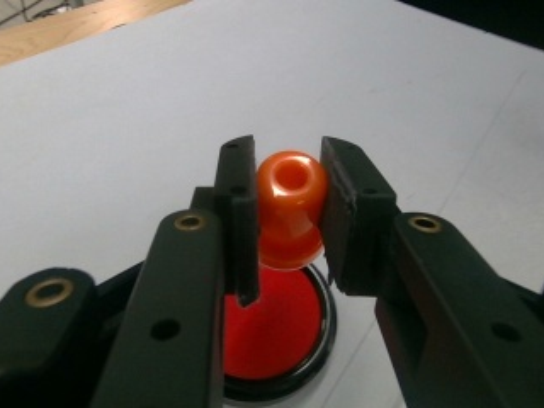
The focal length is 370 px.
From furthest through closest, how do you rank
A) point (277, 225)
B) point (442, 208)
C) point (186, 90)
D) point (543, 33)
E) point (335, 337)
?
1. point (543, 33)
2. point (186, 90)
3. point (442, 208)
4. point (335, 337)
5. point (277, 225)

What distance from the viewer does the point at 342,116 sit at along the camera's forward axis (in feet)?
0.860

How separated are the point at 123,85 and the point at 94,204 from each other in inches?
4.33

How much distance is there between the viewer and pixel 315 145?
237 millimetres

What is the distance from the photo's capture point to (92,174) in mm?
199

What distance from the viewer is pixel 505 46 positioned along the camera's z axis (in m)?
0.372

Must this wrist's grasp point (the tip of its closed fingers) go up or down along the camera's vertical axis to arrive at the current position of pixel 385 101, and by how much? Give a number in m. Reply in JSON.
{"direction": "up", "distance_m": 0.073}

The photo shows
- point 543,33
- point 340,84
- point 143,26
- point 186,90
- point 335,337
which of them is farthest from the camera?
point 543,33

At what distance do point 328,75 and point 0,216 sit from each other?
241 millimetres

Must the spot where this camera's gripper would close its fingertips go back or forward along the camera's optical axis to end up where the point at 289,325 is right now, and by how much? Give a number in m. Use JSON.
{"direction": "forward", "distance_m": 0.036}

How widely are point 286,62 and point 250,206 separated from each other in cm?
25.5

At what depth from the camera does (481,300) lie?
5.5 cm

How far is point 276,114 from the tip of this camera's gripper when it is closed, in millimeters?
157

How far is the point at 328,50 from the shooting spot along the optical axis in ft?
1.066

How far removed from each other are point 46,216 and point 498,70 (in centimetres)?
37.5

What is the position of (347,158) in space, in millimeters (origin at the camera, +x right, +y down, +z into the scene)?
(19, -11, 93)

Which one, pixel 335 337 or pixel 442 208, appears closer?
pixel 335 337

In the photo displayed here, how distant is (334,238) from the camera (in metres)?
0.090

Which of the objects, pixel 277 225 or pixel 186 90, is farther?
pixel 186 90

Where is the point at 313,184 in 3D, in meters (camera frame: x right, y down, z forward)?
(0.011, -0.005, 0.097)

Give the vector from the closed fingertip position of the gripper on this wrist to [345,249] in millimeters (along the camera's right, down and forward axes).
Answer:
(15, 14, -26)

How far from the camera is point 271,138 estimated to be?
0.236m

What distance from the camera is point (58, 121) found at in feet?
0.732

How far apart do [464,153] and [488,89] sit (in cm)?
10.1

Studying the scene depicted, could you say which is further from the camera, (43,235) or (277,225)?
(43,235)

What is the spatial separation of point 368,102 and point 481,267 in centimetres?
23.4

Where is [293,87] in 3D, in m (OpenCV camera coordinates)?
(0.016, -0.088, 0.279)
